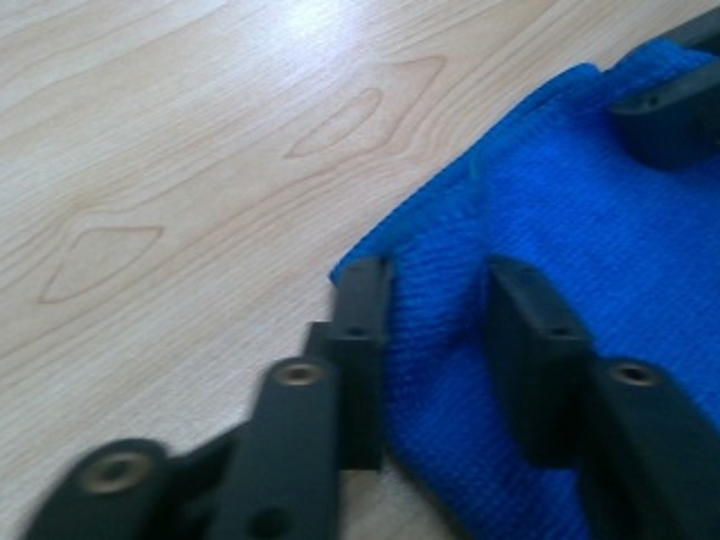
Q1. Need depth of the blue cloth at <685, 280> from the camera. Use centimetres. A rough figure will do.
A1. It's 10 cm away.

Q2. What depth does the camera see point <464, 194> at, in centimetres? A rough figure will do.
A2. It's about 10 cm away.

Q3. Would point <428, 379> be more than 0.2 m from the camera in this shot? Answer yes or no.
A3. No.

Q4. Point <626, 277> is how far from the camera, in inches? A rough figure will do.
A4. Roughly 4 in.

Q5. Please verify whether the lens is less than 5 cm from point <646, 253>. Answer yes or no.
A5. No.

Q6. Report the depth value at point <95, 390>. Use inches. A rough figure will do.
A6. Roughly 4 in from the viewpoint.

